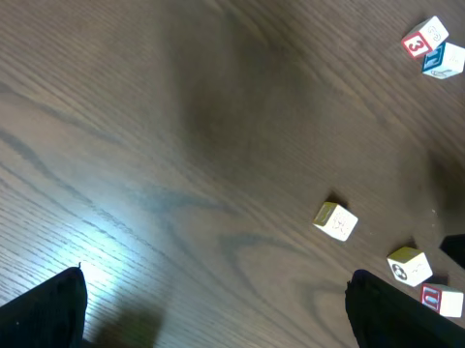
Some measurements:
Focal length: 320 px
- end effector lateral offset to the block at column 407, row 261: right by 21.9 centimeters
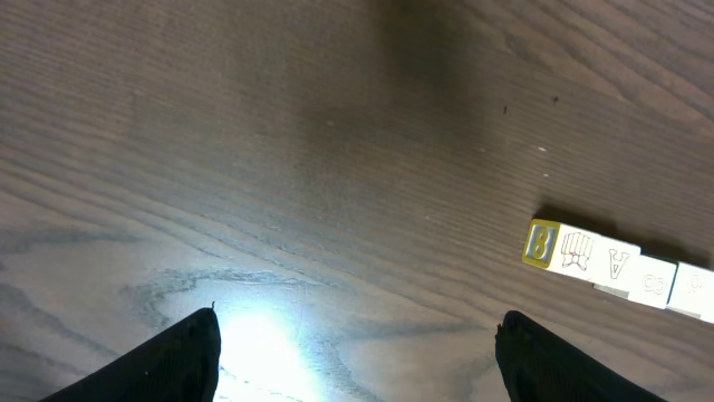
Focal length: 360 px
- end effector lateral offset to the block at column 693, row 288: right by 22.2 centimeters
